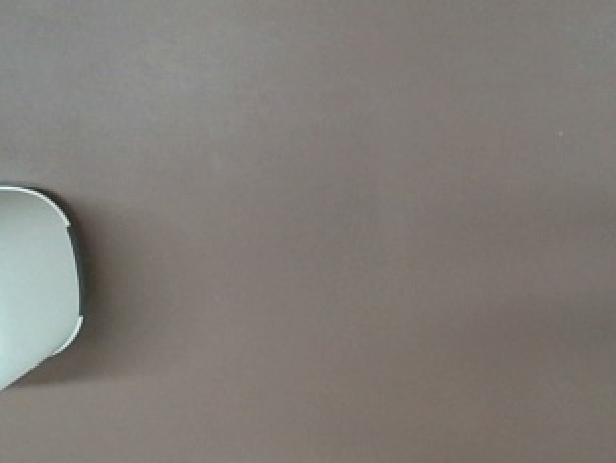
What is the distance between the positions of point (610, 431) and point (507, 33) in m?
0.323

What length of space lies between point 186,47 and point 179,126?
0.058 m

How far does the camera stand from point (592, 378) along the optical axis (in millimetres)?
607

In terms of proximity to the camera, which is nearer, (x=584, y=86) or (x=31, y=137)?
(x=584, y=86)

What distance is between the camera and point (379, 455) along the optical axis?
62.8 cm

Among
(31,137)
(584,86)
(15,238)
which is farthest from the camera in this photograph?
(31,137)

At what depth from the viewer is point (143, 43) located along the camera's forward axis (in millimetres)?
600

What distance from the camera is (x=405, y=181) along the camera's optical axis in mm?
598

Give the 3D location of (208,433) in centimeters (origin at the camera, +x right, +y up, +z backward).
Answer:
(-8.0, -16.4, -63.7)

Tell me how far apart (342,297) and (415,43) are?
0.200 m

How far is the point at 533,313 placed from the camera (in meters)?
0.604

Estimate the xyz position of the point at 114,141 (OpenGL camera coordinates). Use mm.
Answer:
(-145, 68, -611)

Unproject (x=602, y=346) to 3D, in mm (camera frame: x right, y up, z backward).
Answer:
(233, -91, -603)

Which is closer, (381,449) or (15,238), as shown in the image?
(15,238)

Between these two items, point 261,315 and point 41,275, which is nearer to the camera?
point 41,275

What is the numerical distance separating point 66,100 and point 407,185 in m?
0.265

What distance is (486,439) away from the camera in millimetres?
620

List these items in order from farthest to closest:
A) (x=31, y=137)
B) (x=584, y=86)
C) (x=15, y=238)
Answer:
(x=31, y=137), (x=584, y=86), (x=15, y=238)

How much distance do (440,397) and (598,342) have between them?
13.2cm

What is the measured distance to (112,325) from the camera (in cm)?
63.1

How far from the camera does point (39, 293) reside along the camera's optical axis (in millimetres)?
548

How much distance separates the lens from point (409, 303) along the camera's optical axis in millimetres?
610

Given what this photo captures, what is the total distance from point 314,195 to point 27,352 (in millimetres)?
231
